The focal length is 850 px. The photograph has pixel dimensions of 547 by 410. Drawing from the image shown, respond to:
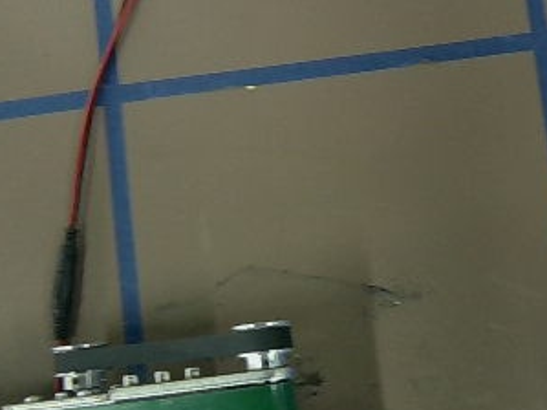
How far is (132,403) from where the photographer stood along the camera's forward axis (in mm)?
394

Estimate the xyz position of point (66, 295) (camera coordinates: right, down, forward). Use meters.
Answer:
(-0.108, 0.049, 0.468)

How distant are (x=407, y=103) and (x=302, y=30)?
7.1 cm

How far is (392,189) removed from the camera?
1.487 feet

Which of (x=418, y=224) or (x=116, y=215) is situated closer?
(x=418, y=224)

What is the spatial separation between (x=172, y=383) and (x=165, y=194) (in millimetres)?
121

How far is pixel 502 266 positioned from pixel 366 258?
0.072 m

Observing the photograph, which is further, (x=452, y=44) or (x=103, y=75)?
(x=103, y=75)

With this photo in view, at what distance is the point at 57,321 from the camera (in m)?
0.467

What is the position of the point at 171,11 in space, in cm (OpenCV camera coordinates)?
(-5.5, -10.7, 49.0)

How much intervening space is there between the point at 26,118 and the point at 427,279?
23.8cm

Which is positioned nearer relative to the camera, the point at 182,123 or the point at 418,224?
the point at 418,224

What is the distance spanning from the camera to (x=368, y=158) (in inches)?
18.03

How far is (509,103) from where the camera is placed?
0.449 meters

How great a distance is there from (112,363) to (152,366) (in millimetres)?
19

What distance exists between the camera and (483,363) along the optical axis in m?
0.430

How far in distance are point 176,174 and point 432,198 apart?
14.0 cm

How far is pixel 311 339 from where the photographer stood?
44.8 cm

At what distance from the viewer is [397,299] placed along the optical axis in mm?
444

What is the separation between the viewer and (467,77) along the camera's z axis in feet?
1.493

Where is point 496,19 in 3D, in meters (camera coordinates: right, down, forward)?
(0.122, -0.102, 0.457)
